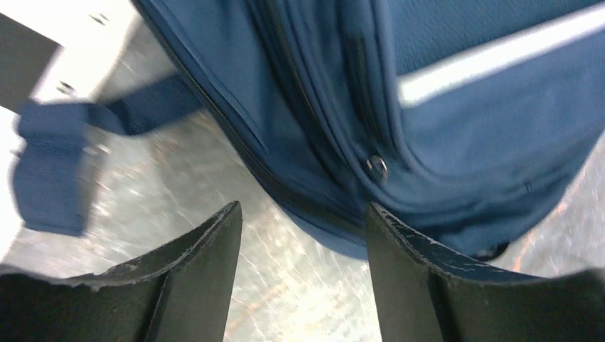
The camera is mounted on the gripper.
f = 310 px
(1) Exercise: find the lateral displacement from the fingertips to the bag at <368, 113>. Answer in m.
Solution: Just about 0.026 metres to the right.
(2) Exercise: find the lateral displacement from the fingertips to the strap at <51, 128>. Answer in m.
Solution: Just about 0.116 metres to the left.
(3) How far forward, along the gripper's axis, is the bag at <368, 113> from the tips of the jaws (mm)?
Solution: 14 millimetres in the pointing direction.
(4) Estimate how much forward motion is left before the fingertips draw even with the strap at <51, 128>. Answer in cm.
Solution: 2.5 centimetres forward.
